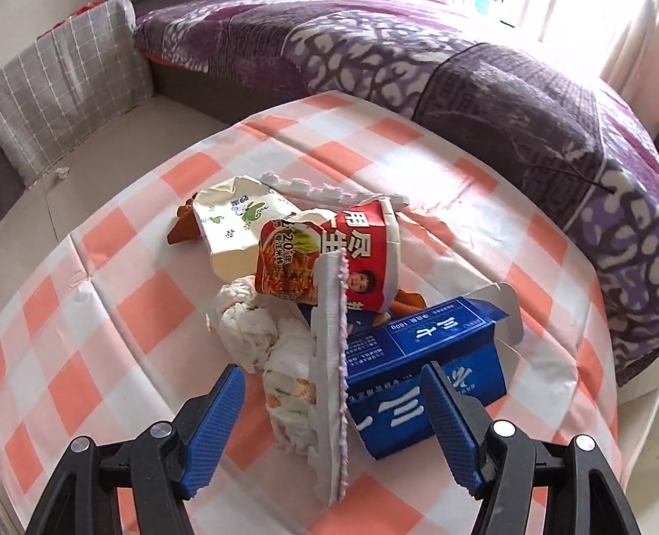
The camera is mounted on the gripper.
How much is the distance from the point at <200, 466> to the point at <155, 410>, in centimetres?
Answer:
14.8 centimeters.
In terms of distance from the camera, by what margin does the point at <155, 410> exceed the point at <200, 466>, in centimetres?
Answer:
10.9 centimeters.
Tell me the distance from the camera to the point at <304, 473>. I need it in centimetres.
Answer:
16.0 centimeters.
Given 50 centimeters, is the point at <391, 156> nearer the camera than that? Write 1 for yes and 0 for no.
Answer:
1
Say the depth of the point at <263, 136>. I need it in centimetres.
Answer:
32.3 centimeters.
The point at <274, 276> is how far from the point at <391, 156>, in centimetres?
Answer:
21.1 centimeters.
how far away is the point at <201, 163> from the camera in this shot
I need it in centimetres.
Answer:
30.1 centimeters.
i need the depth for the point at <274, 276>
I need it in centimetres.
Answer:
17.8 centimeters.
